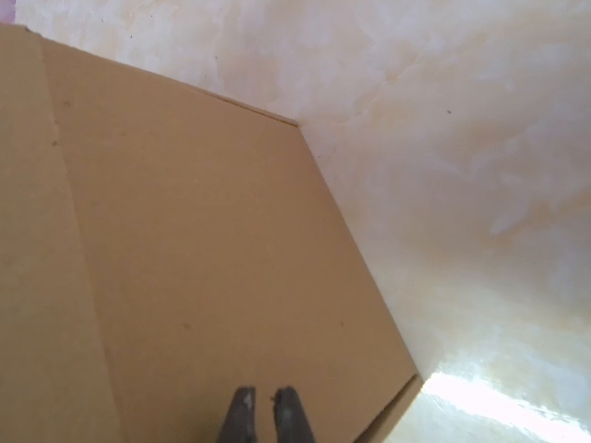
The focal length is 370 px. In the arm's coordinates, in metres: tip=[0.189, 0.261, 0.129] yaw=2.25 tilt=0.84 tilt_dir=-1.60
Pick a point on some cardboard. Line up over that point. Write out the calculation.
Cardboard: at (60, 247)
Where the gripper would land: (414, 311)
Error right in the image ≈ -0.035 m
Error up in the image ≈ 0.039 m
Image right, in the arm's axes = (cos(yaw), sin(yaw)) = (cos(2.25), sin(2.25)) = (-0.628, 0.778)
Image up, in the arm's axes = (-sin(yaw), cos(yaw)) = (-0.778, -0.628)
Move = error right × image right + error up × image up = -0.035 × (-0.628, 0.778) + 0.039 × (-0.778, -0.628) = (-0.008, -0.052) m
New position = tip + move = (0.189, 0.261) + (-0.008, -0.052) = (0.181, 0.209) m
Length of the move = √((-0.008)² + (-0.052)²) = 0.053 m
Lined up before moving (within 0.02 m)? 0.053 ≥ 0.02, so no
